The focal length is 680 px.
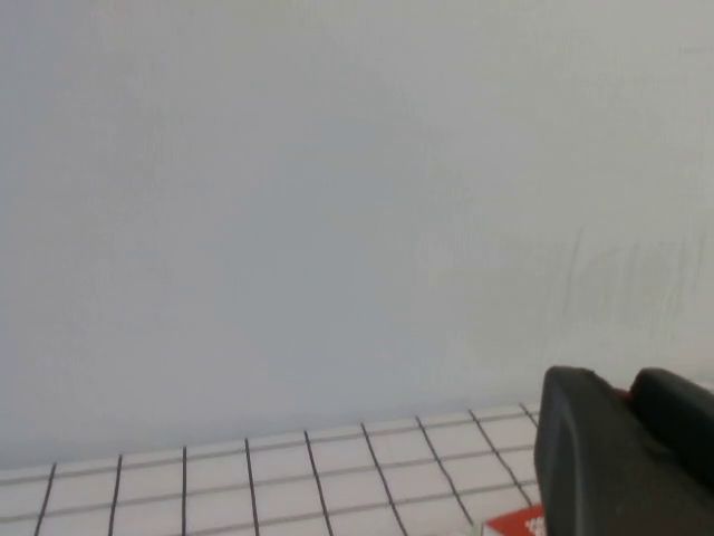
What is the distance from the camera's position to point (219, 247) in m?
0.507

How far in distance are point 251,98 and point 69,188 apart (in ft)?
0.451

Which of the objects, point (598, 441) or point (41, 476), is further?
point (41, 476)

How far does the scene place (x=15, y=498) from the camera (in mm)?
505

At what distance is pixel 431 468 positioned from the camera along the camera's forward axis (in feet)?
1.755

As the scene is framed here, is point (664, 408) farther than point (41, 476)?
No

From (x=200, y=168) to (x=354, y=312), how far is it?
17.0 cm

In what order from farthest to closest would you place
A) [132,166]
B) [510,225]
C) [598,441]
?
[510,225], [132,166], [598,441]

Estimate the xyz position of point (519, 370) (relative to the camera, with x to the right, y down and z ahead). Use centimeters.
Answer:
(14.6, 8.7, 62.0)

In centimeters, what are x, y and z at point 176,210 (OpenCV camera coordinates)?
(-13.1, -4.6, 48.8)

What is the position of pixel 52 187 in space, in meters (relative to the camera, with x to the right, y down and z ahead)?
(-0.206, -0.059, 0.461)

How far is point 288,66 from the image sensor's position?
46.7 cm

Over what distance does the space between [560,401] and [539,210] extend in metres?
0.477

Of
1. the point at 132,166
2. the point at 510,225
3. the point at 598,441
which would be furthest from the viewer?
the point at 510,225

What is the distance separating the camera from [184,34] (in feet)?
1.455

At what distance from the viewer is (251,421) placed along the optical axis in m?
0.573

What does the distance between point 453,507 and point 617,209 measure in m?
0.284

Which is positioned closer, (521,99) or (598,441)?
(598,441)

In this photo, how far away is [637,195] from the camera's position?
0.579m

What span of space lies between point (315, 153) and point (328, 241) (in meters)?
0.071

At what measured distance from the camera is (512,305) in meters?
0.591

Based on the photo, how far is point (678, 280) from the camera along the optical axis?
62.4 centimetres

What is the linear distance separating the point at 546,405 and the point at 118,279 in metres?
0.436
